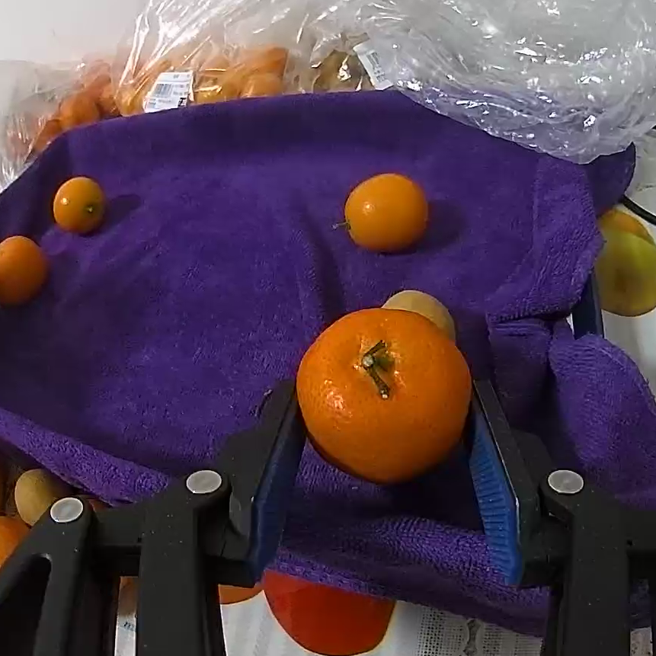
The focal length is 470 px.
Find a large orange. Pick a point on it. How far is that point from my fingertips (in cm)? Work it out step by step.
Where the fingertips would meet: pixel (388, 404), depth ≈ 12.9 cm
Large orange: pixel (382, 382), depth ≈ 10.2 cm
Forward = object depth - fingertip depth = 10.2 - 12.9 = -2.7 cm
Right of the fingertips ≈ -0.2 cm
Down from the fingertips ≈ -1.3 cm
Straight-line distance = √(forward² + right² + down²) = √((-2.7)² + (-0.2)² + (-1.3)²) = 3.0 cm
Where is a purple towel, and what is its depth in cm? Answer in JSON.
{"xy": [157, 334], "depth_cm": 18.0}
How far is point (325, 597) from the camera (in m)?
0.110
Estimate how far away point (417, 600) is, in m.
0.102
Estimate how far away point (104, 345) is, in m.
0.178
